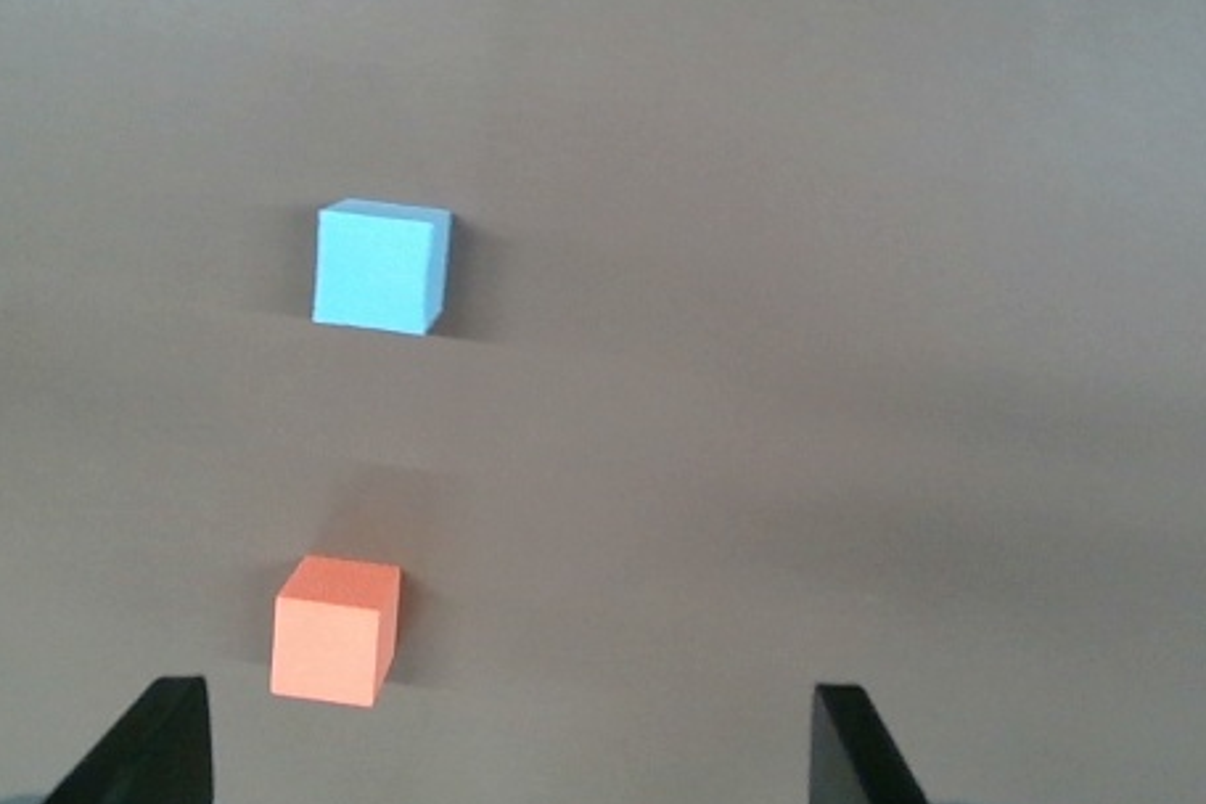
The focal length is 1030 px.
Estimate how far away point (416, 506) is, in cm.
63.1
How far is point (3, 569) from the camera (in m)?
0.647
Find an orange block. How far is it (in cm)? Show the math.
Pixel: (337, 606)
Opposite edges: (326, 699), (343, 560)
Apparent span = sqrt((343 - 326)^2 + (699 - 560)^2) = 140 px
Actual span ≈ 8.2 cm
Depth = focal length * actual span / apparent span = 1030 * 8.2 / 140 = 60.3 cm
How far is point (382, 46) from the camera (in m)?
0.571
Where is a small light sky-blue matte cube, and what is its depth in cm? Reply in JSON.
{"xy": [379, 249], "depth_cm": 53.2}
